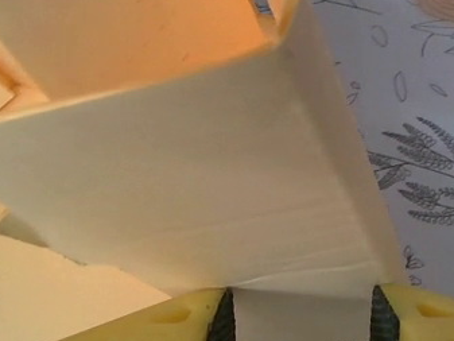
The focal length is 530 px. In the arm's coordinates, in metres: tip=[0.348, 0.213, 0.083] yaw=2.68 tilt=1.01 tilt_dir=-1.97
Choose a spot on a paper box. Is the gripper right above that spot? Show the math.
Paper box: pixel (159, 127)
Going straight down, the gripper lands at: (311, 329)
Error right in the image ≈ -0.013 m
Error up in the image ≈ 0.013 m
Image right, in the arm's axes = (cos(yaw), sin(yaw)) = (cos(2.68), sin(2.68)) = (-0.895, 0.445)
Image up, in the arm's axes = (-sin(yaw), cos(yaw)) = (-0.445, -0.895)
Move = error right × image right + error up × image up = -0.013 × (-0.895, 0.445) + 0.013 × (-0.445, -0.895) = (0.006, -0.017) m
Target = tip + move = (0.348, 0.213) + (0.006, -0.017) = (0.354, 0.196) m
Length of the move = √(0.006² + (-0.017)²) = 0.018 m
Lined up (within 0.02 m)? 0.018 < 0.02, so yes
